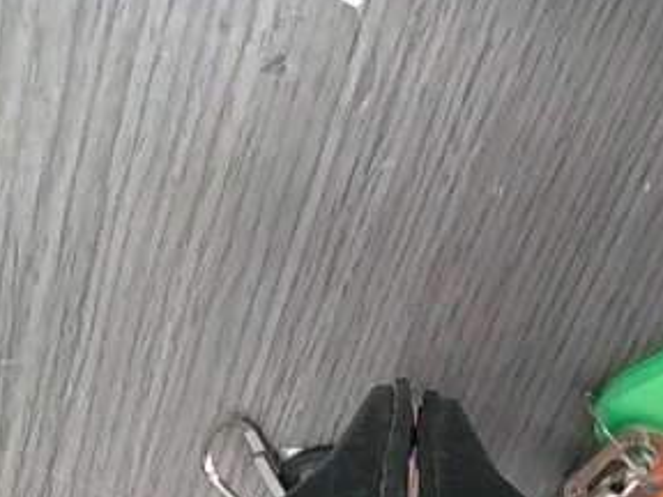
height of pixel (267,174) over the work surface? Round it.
0 cm.

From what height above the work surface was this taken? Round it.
14 cm.

